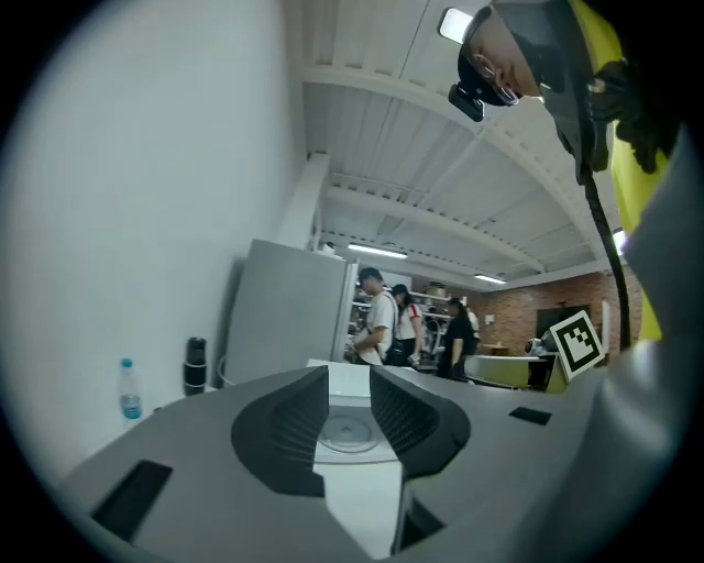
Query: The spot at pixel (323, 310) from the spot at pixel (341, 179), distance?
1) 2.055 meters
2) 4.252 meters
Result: 1
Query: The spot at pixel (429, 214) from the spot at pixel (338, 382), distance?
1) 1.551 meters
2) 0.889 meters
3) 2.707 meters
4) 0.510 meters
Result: 3
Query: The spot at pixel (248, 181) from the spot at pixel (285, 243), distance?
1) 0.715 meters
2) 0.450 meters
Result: 1
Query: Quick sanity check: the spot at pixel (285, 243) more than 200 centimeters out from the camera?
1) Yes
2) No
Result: 2
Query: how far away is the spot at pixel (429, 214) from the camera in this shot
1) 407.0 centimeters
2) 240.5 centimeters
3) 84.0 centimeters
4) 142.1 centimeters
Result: 2
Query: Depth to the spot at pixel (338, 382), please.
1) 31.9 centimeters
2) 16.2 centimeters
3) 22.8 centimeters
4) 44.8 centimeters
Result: 4
